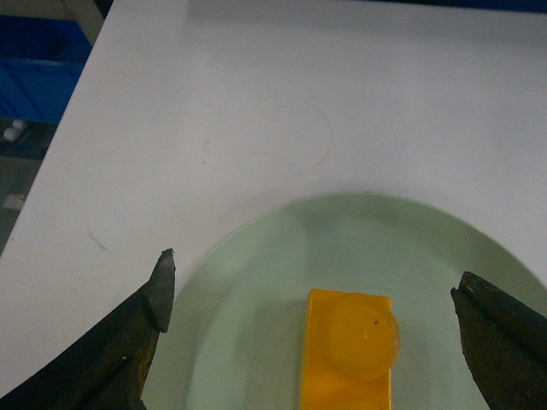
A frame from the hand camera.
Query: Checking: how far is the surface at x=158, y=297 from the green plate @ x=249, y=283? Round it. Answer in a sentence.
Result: A string stretched from the surface at x=158, y=297 to the green plate @ x=249, y=283 would measure 7 cm.
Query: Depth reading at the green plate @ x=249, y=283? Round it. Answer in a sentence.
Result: The camera sees the green plate @ x=249, y=283 at a depth of 16 cm.
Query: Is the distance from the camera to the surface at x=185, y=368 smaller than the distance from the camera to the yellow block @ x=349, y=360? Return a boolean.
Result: False
